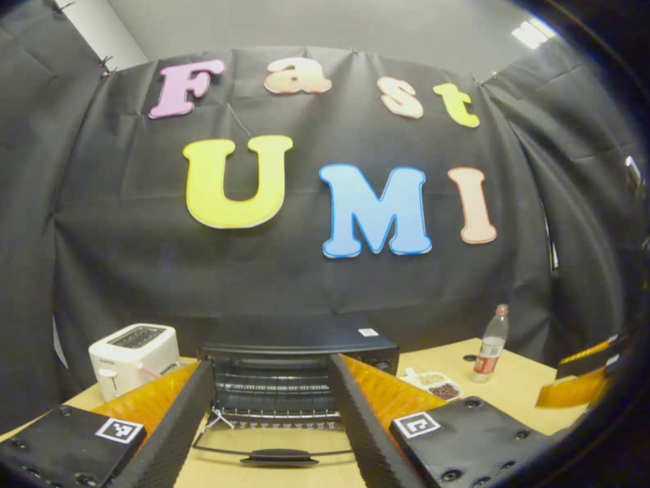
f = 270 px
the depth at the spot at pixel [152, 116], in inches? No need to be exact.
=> 29 inches
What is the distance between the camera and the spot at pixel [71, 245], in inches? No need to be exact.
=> 23 inches
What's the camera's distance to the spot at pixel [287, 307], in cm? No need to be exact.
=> 75 centimetres
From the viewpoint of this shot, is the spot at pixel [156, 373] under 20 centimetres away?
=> no
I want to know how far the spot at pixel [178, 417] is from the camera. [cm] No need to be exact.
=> 7 centimetres
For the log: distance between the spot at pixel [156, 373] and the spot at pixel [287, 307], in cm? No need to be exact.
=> 43 centimetres
